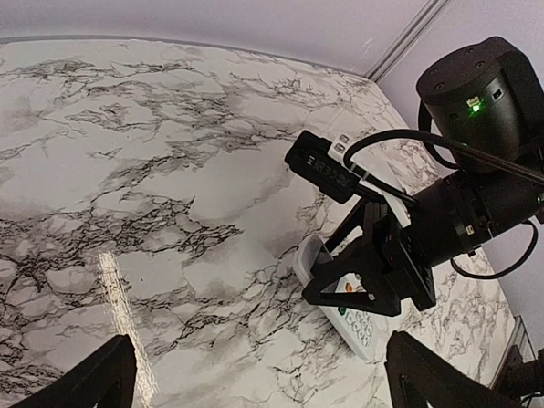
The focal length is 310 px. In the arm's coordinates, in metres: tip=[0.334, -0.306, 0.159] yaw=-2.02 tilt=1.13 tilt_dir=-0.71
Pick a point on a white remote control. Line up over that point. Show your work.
White remote control: at (356, 326)
Spot straight below the gripper: (169, 374)
Error right in the image ~ 0.171 m
Error up in the image ~ 0.048 m
Image right, in the arm's axes = (cos(yaw), sin(yaw)) = (cos(-2.02), sin(-2.02)) = (-0.434, -0.901)
Image up, in the arm's axes = (-sin(yaw), cos(yaw)) = (0.901, -0.434)
Move = error right * image right + error up * image up = 0.171 * (-0.434, -0.901) + 0.048 * (0.901, -0.434) = (-0.031, -0.175) m
New position = tip + move = (0.334, -0.306) + (-0.031, -0.175) = (0.303, -0.481) m
Length of the move = sqrt((-0.031)**2 + (-0.175)**2) = 0.178 m
Lined up before moving (within 0.02 m)? 0.178 >= 0.02, so no
